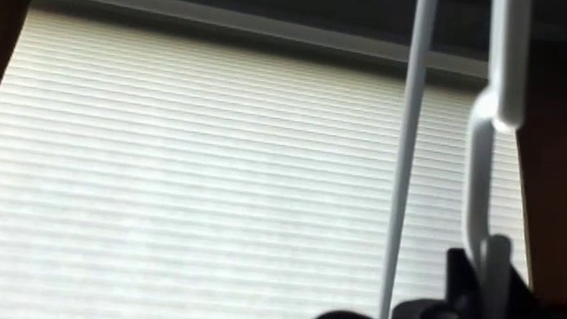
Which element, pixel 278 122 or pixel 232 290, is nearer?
pixel 232 290

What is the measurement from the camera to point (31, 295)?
914 millimetres

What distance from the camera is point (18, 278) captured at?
3.029ft

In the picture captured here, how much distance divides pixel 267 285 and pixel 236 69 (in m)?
0.405

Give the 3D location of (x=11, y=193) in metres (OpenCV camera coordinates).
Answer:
(-0.392, 0.052, 0.978)

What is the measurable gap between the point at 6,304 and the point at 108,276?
13.5 cm

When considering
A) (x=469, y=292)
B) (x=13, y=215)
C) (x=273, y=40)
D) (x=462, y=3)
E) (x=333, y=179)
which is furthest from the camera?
(x=462, y=3)

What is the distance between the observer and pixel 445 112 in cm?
122.5

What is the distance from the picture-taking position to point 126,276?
3.118 feet

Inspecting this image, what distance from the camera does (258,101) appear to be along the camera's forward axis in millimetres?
1145

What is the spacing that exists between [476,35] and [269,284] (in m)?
0.702

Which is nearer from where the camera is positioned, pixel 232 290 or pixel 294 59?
pixel 232 290

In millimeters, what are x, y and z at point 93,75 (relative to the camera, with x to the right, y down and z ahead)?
(-307, -135, 1103)

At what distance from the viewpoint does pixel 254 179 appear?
1067 millimetres

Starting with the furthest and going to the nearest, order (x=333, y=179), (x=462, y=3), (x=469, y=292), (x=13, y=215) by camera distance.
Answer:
1. (x=462, y=3)
2. (x=333, y=179)
3. (x=13, y=215)
4. (x=469, y=292)

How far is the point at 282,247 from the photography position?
1017mm

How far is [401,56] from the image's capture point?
4.115 feet

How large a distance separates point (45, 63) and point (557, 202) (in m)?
0.919

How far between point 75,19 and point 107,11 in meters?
0.054

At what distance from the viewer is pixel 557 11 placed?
131.1cm

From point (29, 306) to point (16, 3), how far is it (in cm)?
46.9

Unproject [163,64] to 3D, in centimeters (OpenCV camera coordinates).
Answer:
(-20.1, -15.9, 114.1)

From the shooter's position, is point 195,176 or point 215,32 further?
point 215,32
